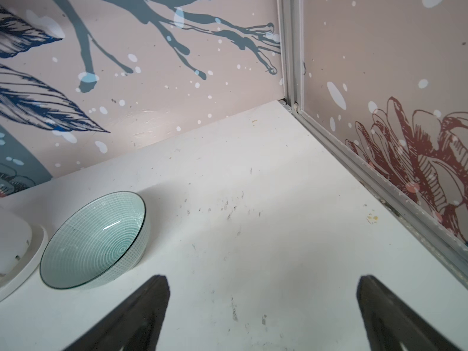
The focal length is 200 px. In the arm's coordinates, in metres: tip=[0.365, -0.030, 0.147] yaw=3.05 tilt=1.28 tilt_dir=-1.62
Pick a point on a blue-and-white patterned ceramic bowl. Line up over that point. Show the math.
Blue-and-white patterned ceramic bowl: pixel (97, 246)
Going straight down, the gripper lands at: (279, 341)
Error right in the image ≈ -0.232 m
Error up in the image ≈ 0.089 m
Image right, in the arm's axes = (cos(yaw), sin(yaw)) = (cos(3.05), sin(3.05)) = (-0.996, 0.091)
Image up, in the arm's axes = (-sin(yaw), cos(yaw)) = (-0.091, -0.996)
Move = error right × image right + error up × image up = -0.232 × (-0.996, 0.091) + 0.089 × (-0.091, -0.996) = (0.223, -0.110) m
Target = tip + move = (0.365, -0.030) + (0.223, -0.110) = (0.588, -0.140) m
Distance to move = √(0.223² + (-0.110)²) = 0.249 m
Lined up before the move (within 0.02 m)? 0.249 ≥ 0.02, so no
